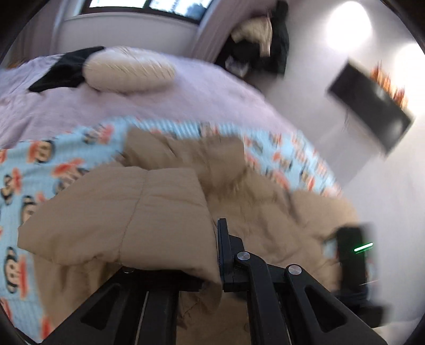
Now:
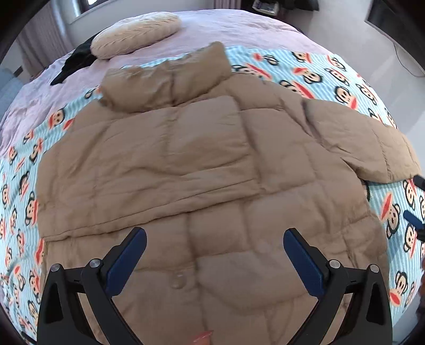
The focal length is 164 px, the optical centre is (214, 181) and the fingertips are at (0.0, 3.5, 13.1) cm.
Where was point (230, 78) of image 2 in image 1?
[246, 174]
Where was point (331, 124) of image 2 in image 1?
[304, 207]
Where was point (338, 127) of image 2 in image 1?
[307, 208]
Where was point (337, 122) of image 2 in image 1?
[306, 204]
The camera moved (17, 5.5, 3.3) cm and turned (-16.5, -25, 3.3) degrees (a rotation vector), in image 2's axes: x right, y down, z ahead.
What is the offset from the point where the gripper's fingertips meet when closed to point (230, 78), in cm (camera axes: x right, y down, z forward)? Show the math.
In image 1: (246, 174)
Lens distortion: noticeable, but triangulation still works here
Corrected for the turn = (246, 174) rotated by (16.5, 25, -3.3) degrees = (337, 112)
Disparity in x = 337 - 230 = 107 px
Pixels from centre = 337 - 214 = 123 px
Depth = (focal length * move right - pixels from centre * move ahead) / disparity = (164 * 17 - 123 * 3.3) / 107 = (2788 - 405.9) / 107 = 2382.1 / 107 = 22.3 cm
Right of the camera: about 2.6 cm
Down from the camera: about -16.3 cm
From the fingertips = (right, down, depth) - fingertips = (2.6, -16.3, 22.3) - (0.0, 3.5, 13.1) = (2.6, -19.8, 9.2) cm
Between the fingers? no
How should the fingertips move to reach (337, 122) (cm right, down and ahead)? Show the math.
In image 1: (306, 204)
Lens distortion: too large to triangulate
Estimated depth: about 21.2 cm
Right of the camera: about 21.3 cm
Down from the camera: about -10.2 cm
From the fingertips = (right, down, depth) - fingertips = (21.3, -10.2, 21.2) - (0.0, 3.5, 13.1) = (21.3, -13.7, 8.1) cm
Between the fingers? no
